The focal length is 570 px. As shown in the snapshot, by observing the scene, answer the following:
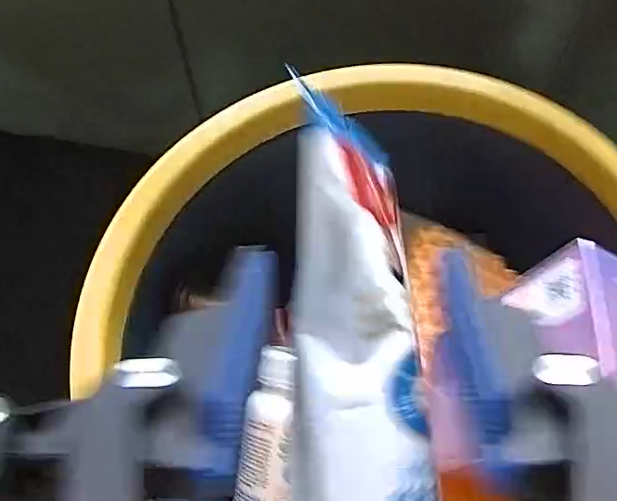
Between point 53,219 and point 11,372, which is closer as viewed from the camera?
point 11,372

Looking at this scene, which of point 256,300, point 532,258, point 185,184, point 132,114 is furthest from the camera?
point 132,114

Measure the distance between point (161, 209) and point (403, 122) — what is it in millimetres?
105

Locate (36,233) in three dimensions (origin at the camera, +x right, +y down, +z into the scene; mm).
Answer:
(-454, -11, 884)

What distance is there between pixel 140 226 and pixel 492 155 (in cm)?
14.8

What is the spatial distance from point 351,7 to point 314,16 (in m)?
0.04

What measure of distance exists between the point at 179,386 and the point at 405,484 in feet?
0.17

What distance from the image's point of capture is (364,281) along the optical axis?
0.12 m

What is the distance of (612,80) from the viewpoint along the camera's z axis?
551mm

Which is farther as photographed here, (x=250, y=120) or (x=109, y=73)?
(x=109, y=73)

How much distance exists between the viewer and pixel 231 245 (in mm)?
246

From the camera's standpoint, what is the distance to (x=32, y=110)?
31.87 inches

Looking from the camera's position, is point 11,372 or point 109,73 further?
point 11,372

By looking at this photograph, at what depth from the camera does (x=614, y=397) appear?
0.07 metres

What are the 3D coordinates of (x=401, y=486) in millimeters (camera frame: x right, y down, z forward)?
(17, 48, 106)

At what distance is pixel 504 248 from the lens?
285 mm

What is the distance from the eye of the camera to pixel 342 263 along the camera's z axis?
12.4 cm

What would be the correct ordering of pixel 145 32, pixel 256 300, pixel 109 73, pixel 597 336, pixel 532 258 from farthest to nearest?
pixel 109 73 > pixel 145 32 > pixel 532 258 > pixel 597 336 > pixel 256 300

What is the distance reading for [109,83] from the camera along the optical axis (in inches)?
27.81

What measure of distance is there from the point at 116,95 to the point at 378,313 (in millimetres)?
701

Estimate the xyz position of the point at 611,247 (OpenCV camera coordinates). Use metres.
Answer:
(0.127, 0.003, 0.218)

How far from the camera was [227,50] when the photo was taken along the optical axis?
602mm

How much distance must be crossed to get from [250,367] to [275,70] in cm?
57.9
